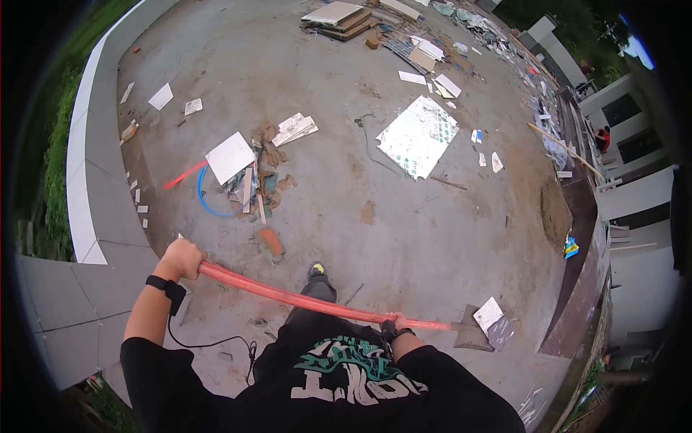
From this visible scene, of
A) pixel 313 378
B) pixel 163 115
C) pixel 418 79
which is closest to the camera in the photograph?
pixel 313 378

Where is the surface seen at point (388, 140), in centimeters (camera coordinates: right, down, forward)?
(28.8, -61.2, 161.0)

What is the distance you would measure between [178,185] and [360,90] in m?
1.637

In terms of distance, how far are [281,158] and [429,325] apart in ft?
4.309

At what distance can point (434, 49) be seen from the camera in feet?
7.093

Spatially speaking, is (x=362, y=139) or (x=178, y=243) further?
(x=362, y=139)

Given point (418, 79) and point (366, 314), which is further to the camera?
point (418, 79)

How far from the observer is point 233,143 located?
133.8 cm

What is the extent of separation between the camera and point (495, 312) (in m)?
0.907

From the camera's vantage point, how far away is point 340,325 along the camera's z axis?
25.54 inches

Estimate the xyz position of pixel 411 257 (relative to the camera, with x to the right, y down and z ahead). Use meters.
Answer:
(0.419, 0.259, 1.486)

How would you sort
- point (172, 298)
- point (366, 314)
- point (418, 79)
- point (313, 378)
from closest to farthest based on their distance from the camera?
point (313, 378)
point (172, 298)
point (366, 314)
point (418, 79)

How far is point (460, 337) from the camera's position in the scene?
90.2 cm

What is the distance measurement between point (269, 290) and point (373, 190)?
3.840ft

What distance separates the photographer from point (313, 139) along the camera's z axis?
1.510 m

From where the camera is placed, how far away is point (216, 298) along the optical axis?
1.167 metres

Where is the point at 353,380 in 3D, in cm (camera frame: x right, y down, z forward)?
(0.4, 20.4, 22.8)

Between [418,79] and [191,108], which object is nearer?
[191,108]

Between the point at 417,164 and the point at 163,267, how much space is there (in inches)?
65.67

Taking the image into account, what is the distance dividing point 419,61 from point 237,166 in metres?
2.219

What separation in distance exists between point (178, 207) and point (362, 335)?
144.4 cm

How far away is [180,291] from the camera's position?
356 mm

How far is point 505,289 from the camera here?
65.84 inches
